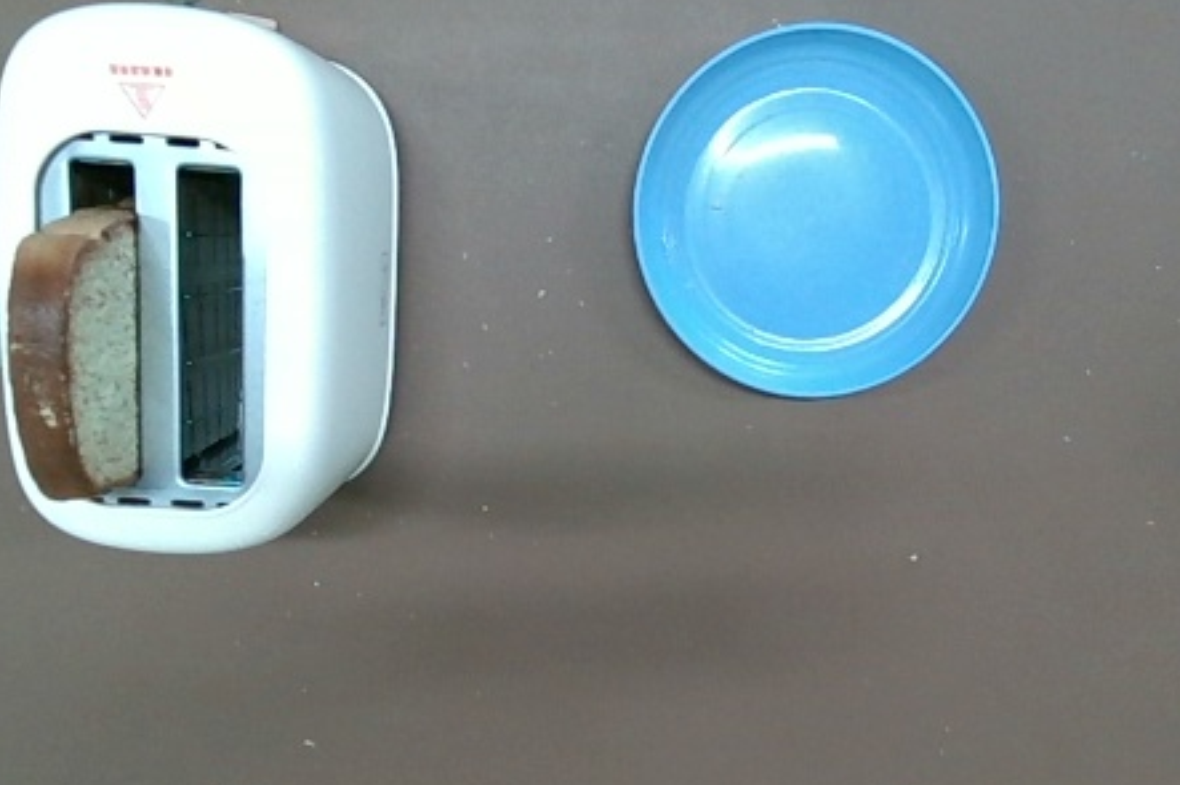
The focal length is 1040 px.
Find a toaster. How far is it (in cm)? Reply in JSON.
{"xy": [246, 145], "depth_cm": 40.2}
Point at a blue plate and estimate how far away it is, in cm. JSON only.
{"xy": [813, 190], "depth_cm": 57.2}
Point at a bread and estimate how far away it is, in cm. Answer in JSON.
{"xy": [75, 270], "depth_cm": 35.8}
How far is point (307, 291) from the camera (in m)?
0.418
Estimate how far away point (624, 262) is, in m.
0.580
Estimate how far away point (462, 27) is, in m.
0.552
